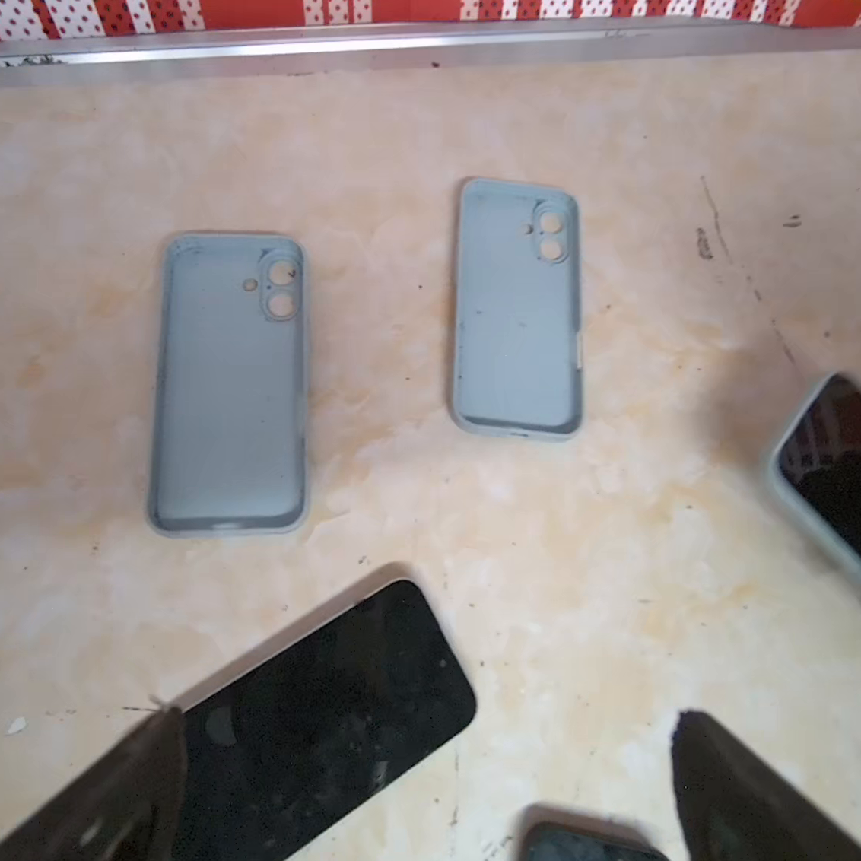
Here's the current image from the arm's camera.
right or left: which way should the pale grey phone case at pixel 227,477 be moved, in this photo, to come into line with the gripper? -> Right.
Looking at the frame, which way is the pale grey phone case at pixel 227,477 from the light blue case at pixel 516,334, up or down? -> Down.
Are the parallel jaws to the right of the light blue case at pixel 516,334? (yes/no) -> No.
